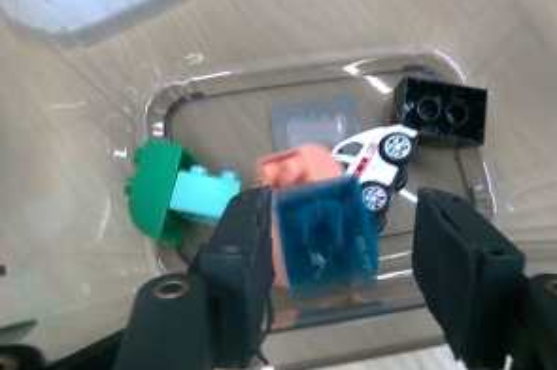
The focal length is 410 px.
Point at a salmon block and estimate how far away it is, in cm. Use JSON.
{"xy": [287, 168], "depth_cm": 18.5}
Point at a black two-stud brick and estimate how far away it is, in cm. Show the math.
Location: (442, 110)
Edge pixels: (435, 143), (445, 83)
Apparent span = √((445 - 435)² + (143 - 83)²) = 61 px
Physical span ≈ 3.2 cm
Depth = focal length · physical span / apparent span = 410 · 3.2 / 61 = 21.5 cm
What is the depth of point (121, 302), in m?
0.22
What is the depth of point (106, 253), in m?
0.22
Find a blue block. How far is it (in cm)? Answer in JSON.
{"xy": [327, 238], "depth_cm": 16.0}
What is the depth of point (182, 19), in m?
0.25
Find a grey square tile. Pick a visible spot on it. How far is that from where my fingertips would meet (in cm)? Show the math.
Where the fingertips would meet: at (341, 216), depth ≈ 11.2 cm
Grey square tile: at (316, 123), depth ≈ 24.2 cm
Ahead = object depth - fingertip depth = 24.2 - 11.2 = 13.0 cm
Right of the fingertips ≈ -0.5 cm
Down from the fingertips ≈ -4.7 cm
Straight-line distance = √(ahead² + right² + down²) = √(13.0² + (-0.5)² + (-4.7)²) = 13.8 cm
